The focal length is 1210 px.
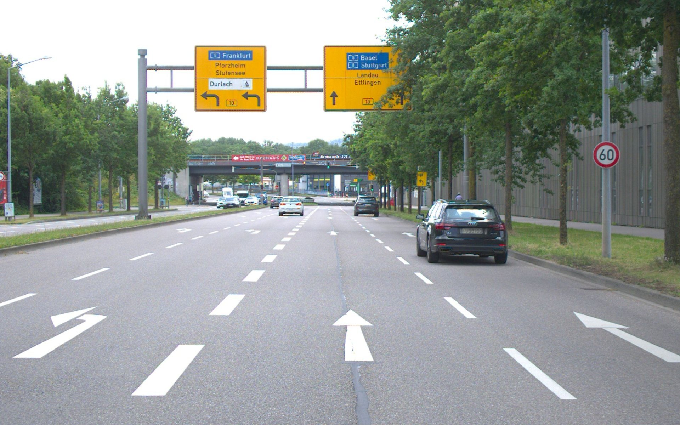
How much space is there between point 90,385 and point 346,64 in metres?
45.9

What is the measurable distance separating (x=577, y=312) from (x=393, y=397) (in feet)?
24.5

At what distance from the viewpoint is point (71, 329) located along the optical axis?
13064mm

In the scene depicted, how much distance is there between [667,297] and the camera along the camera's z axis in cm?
1756

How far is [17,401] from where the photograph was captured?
855cm

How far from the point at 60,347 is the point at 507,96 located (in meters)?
29.4

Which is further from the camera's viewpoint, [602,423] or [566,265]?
[566,265]

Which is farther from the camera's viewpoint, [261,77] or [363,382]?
[261,77]

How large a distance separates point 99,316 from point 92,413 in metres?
6.48

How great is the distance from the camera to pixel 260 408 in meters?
8.41

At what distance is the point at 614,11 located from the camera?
24191 mm

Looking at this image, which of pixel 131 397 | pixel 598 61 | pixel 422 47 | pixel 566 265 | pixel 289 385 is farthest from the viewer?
pixel 422 47

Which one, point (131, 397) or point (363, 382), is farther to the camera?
point (363, 382)

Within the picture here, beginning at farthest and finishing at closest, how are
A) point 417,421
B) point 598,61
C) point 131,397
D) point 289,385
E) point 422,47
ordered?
point 422,47, point 598,61, point 289,385, point 131,397, point 417,421

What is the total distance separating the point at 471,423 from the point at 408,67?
4740cm

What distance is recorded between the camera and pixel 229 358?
11.0 meters

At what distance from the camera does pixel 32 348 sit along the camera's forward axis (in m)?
11.5

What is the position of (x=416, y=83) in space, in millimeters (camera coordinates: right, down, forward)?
(3543, -5596, 54649)

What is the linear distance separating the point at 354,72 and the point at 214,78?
6.29 metres

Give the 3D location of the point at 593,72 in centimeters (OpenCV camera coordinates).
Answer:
(638, -337, 3026)

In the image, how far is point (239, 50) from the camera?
5459 centimetres

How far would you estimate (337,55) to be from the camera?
54.6 meters

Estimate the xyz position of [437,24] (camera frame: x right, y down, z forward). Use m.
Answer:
(3.95, -7.26, 48.20)
